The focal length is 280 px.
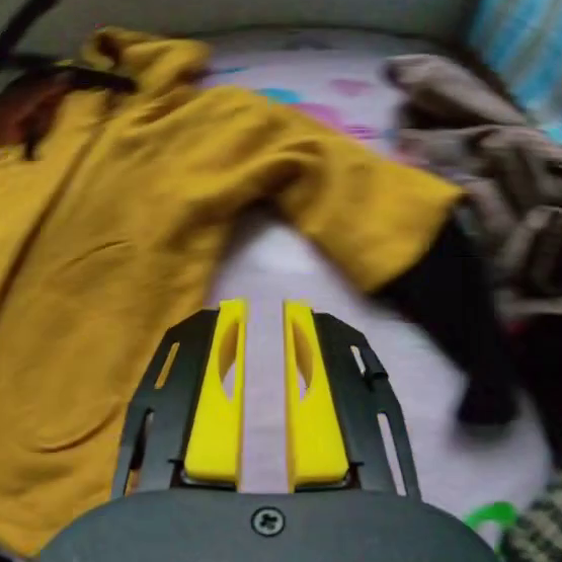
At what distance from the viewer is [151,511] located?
0.128 ft

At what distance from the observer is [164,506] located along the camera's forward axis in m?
0.04

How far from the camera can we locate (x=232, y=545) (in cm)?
3.6

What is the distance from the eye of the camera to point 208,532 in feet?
0.12
